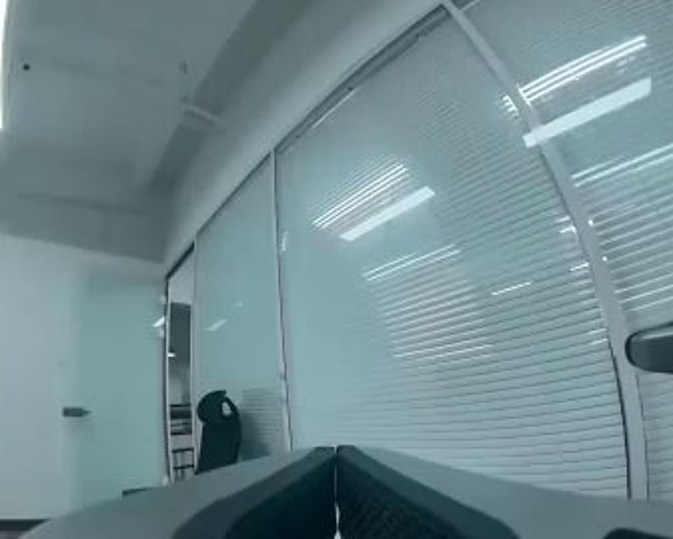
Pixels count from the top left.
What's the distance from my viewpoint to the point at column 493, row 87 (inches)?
The point at column 493, row 87 sits about 33.2 inches away.
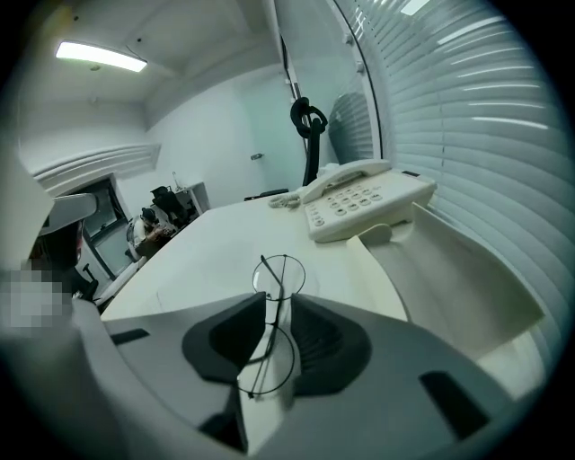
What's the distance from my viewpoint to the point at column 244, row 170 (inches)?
The point at column 244, row 170 sits about 86.9 inches away.
